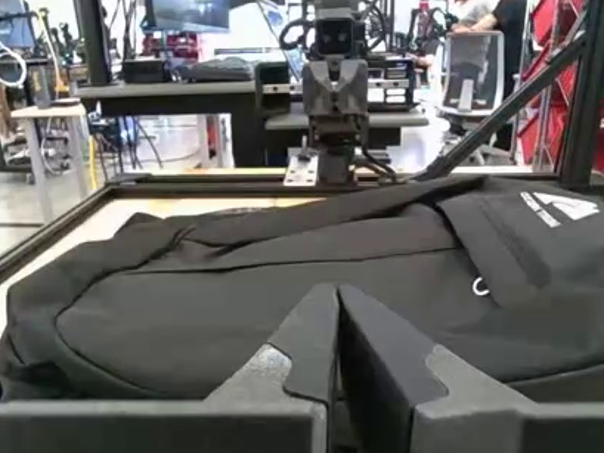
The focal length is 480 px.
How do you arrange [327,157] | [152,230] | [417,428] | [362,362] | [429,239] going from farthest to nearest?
[327,157]
[152,230]
[429,239]
[362,362]
[417,428]

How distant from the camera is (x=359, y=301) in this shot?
95mm

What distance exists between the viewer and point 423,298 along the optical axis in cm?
28.9

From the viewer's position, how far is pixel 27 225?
273.7 centimetres

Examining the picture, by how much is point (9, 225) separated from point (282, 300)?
9.794 ft

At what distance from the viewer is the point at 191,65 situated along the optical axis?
1.11m

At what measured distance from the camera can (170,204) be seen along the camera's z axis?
73.4cm

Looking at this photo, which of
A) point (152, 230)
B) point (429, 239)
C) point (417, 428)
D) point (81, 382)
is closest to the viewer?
point (417, 428)

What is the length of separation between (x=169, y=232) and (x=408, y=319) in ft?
0.85

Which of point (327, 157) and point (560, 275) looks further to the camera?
point (327, 157)

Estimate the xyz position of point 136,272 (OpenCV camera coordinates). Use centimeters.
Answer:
(-12.6, 3.5, 36.3)

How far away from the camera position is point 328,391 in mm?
62

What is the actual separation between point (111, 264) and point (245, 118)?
0.74m

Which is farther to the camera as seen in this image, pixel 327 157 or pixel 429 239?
pixel 327 157

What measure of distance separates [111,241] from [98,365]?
178 millimetres

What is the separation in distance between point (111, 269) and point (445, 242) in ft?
0.82

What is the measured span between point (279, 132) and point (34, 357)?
33.54 inches

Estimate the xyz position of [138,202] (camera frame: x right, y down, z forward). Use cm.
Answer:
(-25.7, -3.7, 74.4)

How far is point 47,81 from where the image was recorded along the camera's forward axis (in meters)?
3.21

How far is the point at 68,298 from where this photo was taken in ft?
0.99

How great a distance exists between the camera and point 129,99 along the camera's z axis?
110.7 centimetres

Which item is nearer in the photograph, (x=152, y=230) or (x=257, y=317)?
(x=257, y=317)

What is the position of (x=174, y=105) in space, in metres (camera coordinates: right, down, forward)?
(-0.292, -0.278, 1.089)
